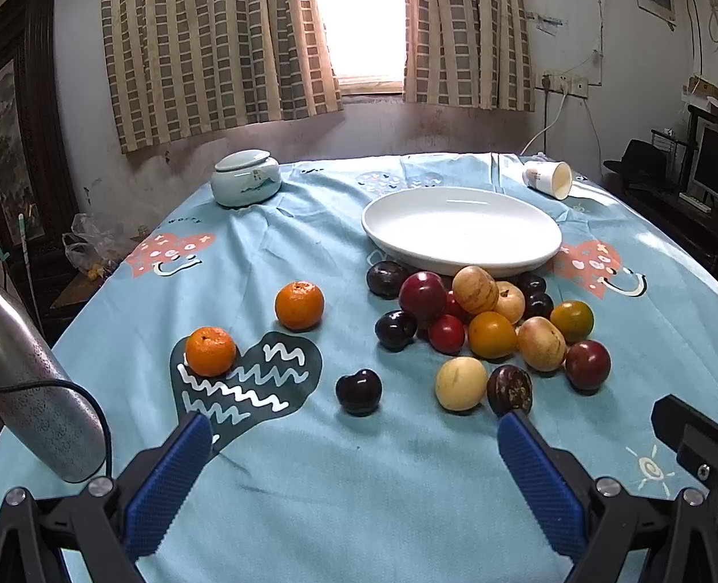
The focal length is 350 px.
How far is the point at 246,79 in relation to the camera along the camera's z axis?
0.97 metres

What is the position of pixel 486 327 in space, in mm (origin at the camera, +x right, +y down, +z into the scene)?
(101, 28, 266)

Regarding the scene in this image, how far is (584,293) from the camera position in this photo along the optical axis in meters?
0.34

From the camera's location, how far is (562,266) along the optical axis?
0.38 metres

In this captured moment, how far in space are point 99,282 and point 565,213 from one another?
1377 mm

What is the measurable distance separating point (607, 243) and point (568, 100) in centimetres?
105.4

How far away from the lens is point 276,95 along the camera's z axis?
96.2cm

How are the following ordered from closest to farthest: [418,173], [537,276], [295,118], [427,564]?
[427,564] < [537,276] < [418,173] < [295,118]

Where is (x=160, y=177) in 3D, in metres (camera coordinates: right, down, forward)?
(-0.811, -0.482, 1.229)

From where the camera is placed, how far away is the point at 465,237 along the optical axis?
44.3 cm

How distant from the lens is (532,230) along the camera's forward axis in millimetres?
438

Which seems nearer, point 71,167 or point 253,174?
point 253,174

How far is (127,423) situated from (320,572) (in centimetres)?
19.9

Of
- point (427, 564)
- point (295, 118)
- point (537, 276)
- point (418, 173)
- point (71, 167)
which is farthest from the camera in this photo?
point (71, 167)

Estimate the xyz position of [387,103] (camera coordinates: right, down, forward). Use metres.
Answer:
(0.103, -0.673, 1.126)

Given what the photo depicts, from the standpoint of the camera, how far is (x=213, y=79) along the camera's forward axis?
3.279ft

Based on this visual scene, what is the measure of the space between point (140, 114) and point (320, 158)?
0.74 m

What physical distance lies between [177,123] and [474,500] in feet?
4.48

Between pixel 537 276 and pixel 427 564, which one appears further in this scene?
pixel 537 276

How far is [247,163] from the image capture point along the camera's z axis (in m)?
0.59

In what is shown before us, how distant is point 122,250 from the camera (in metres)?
0.99

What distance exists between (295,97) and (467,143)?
643mm
